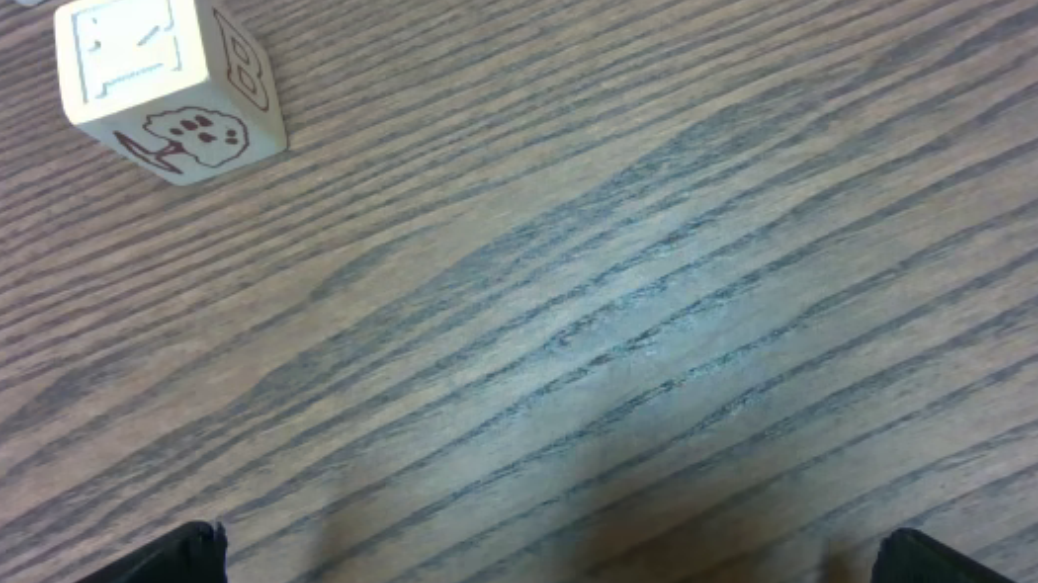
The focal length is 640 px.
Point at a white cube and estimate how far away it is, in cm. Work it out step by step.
Pixel: (165, 70)
Endpoints: (66, 113), (261, 48)
Size in pixels = √((261 − 66)² + (113 − 48)²) = 206 px
Real size ≈ 4.3 cm
Distance = focal length × real size ÷ size in pixels = 640 × 4.3 ÷ 206 = 13.4 cm
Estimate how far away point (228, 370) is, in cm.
14.5
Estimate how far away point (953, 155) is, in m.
0.14
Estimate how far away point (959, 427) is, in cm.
12.4
